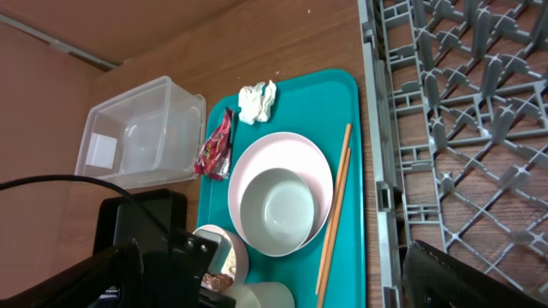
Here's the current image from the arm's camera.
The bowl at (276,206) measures 110mm across.
